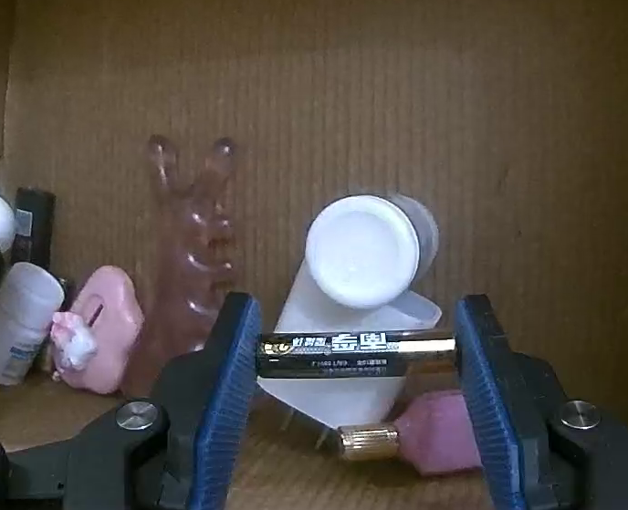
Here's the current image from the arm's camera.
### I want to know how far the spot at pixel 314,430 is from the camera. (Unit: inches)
7.0in

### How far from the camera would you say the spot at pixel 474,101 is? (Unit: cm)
15.9cm

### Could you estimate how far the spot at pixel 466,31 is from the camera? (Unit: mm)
158mm

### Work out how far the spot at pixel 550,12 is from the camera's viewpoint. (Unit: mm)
148mm

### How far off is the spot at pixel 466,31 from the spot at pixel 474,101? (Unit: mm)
23mm

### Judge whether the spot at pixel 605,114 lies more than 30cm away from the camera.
no

